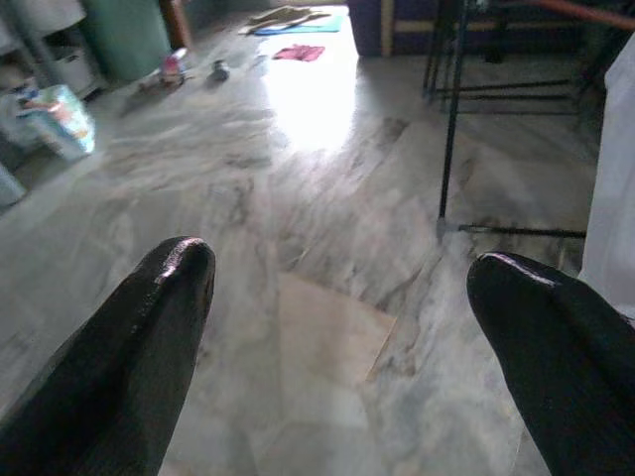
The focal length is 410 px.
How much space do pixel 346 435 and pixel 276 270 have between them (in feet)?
1.459

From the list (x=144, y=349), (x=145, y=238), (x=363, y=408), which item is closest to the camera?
(x=144, y=349)

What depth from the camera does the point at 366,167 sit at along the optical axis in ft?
4.422

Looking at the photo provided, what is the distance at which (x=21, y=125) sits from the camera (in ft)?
4.689

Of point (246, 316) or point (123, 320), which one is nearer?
point (123, 320)

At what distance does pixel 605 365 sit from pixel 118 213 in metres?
1.404

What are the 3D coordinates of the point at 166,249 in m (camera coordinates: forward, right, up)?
(0.087, -0.034, -0.002)

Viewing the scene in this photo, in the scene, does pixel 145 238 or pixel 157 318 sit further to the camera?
pixel 145 238

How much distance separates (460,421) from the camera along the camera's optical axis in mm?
769

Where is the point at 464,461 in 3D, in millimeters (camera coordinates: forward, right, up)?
(724, 255, -399)

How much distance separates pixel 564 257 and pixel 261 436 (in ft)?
2.718

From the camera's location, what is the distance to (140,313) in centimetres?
6.6

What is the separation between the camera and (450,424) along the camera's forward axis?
0.767m

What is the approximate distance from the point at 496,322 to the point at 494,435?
792mm

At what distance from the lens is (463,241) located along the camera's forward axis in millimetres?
1078

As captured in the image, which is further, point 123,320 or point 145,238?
point 145,238

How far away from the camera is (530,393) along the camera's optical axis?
7.9 cm

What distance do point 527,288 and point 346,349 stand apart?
84.3 centimetres

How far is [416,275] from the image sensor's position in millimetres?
1013

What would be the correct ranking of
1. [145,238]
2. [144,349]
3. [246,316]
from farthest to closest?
[145,238], [246,316], [144,349]

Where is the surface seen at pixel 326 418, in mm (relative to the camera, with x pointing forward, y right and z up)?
(796, 9, -355)

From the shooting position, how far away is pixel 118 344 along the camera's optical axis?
0.198 ft
